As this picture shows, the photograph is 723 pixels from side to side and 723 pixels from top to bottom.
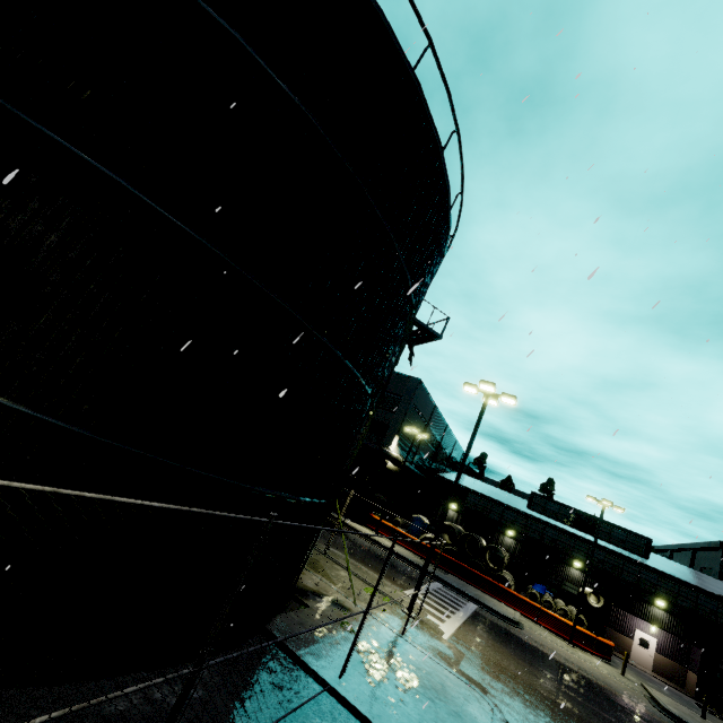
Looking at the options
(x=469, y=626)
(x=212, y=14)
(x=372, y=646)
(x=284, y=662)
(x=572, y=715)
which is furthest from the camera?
(x=469, y=626)

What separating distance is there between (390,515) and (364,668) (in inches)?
1309

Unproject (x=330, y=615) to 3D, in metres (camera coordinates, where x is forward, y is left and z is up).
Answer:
(10.10, 0.87, -7.09)

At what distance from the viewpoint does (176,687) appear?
5.54m

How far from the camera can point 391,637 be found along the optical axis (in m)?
10.9

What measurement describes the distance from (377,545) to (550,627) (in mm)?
13263

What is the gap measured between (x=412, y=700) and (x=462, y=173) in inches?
541

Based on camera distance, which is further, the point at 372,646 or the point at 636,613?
the point at 636,613

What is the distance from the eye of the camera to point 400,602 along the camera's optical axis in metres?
15.0

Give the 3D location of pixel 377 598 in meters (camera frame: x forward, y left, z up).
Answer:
(14.58, -0.66, -9.54)

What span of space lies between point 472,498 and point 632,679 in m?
17.8

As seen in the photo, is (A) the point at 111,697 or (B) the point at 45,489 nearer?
(B) the point at 45,489

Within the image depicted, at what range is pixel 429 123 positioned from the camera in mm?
8812

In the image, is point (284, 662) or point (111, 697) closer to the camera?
point (111, 697)

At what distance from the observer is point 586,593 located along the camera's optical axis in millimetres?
28766

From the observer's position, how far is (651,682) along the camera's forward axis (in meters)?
25.4

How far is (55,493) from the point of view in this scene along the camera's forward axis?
2324 millimetres

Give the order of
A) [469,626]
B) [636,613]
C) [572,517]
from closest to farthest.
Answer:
[469,626]
[636,613]
[572,517]

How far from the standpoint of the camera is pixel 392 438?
3538cm

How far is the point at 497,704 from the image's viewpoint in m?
10.6

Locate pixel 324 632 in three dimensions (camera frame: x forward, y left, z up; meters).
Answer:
(9.23, 0.94, -6.91)

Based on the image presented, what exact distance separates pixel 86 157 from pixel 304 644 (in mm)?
9967

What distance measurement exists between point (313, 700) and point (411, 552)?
89.9 feet
